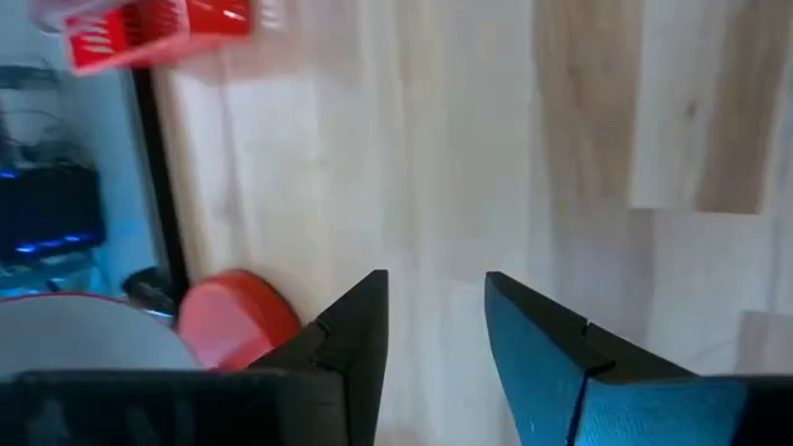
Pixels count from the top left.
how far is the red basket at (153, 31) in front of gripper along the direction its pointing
about 260 mm
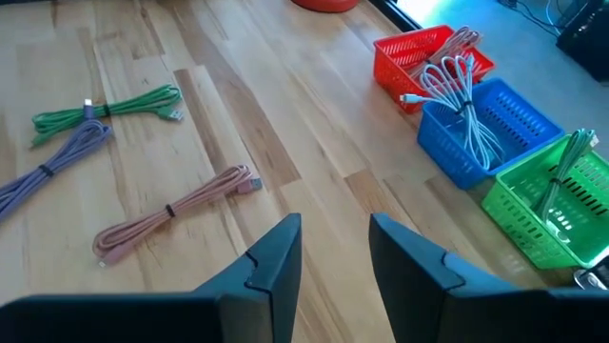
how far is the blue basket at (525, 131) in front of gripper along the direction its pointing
about 314 mm
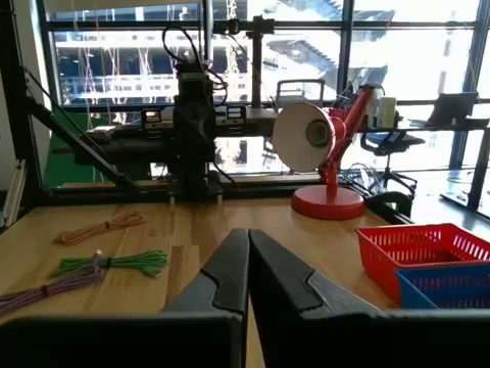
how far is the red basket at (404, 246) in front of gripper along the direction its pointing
about 317 mm
